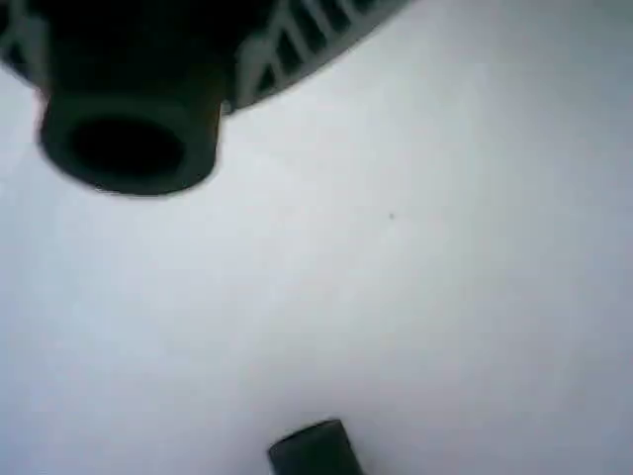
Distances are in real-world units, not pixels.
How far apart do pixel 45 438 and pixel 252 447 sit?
0.359ft

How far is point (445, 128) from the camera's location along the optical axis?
0.265m

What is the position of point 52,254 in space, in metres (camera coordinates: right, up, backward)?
(-0.135, -0.013, -0.237)

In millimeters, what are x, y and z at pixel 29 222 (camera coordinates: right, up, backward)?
(-147, 4, -235)

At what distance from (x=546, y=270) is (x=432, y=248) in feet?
0.240

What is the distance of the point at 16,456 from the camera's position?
0.233 metres

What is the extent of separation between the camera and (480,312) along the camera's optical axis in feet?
0.883

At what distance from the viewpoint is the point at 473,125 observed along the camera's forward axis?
0.267 m

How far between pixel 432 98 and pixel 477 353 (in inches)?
6.04

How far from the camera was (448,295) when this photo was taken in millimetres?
267

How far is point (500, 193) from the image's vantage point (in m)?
0.270

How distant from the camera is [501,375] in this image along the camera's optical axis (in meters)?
0.271

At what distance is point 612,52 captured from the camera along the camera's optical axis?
0.913ft

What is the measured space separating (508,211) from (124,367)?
23.7cm

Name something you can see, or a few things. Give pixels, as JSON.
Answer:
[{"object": "sleeve", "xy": [130, 134]}]
